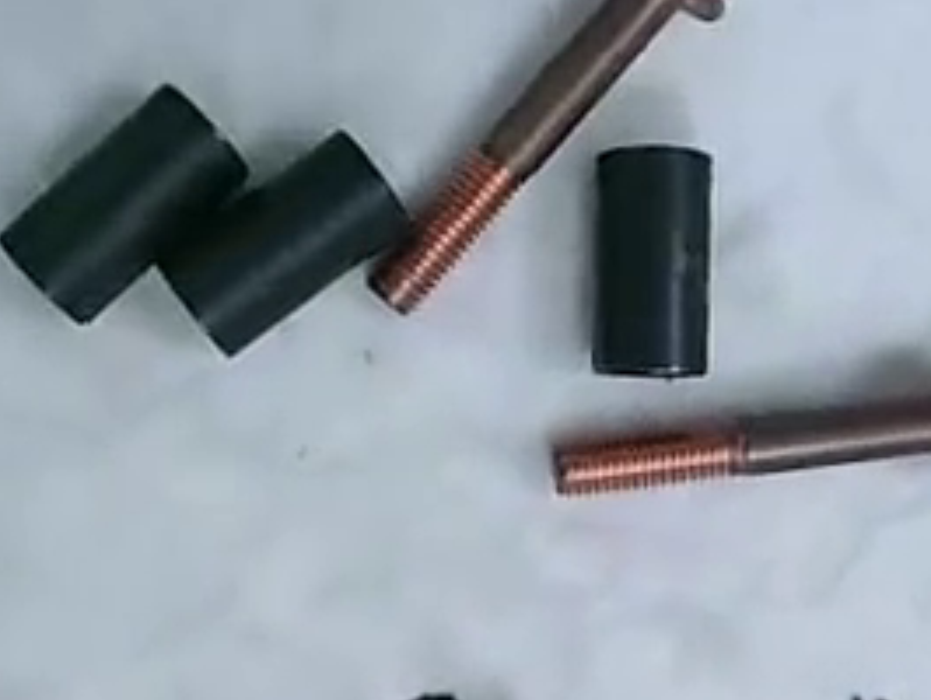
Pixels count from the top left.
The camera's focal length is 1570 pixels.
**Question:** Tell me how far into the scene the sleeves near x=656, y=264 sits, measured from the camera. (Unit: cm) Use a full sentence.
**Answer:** From the viewpoint of this photo, the sleeves near x=656, y=264 is 23.0 centimetres away.

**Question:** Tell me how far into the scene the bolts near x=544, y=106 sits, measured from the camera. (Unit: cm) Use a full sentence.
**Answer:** From the viewpoint of this photo, the bolts near x=544, y=106 is 23.2 centimetres away.

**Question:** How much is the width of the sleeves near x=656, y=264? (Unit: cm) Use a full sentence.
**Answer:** The estimated width of the sleeves near x=656, y=264 is 1.7 centimetres.

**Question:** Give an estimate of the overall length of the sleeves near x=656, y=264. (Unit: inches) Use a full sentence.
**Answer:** The actual length of the sleeves near x=656, y=264 is close to 1.3 inches.

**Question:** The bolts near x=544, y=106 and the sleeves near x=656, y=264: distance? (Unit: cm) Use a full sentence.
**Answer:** The bolts near x=544, y=106 and the sleeves near x=656, y=264 are 2.9 centimetres apart.

